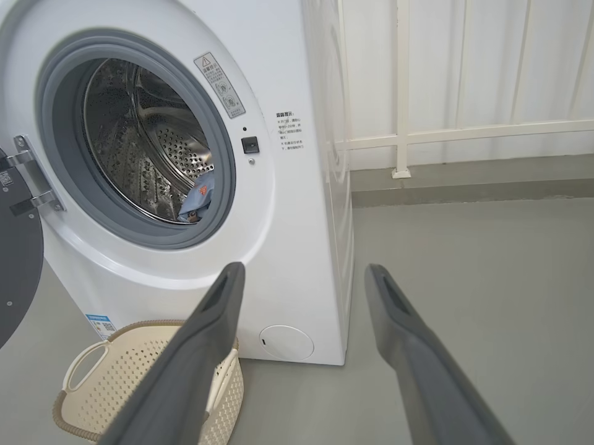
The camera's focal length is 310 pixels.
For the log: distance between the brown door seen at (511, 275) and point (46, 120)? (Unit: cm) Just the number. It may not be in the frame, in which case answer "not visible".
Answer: not visible
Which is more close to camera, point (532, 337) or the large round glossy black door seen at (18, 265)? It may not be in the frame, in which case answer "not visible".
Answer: large round glossy black door seen at (18, 265)
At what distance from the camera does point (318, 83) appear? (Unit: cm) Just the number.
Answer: 35.6
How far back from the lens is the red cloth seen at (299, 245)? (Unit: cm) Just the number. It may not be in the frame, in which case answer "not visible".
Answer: not visible
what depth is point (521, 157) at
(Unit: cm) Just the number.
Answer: 105.8
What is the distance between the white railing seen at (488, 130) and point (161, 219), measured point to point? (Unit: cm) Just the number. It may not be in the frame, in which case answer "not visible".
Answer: 99.7
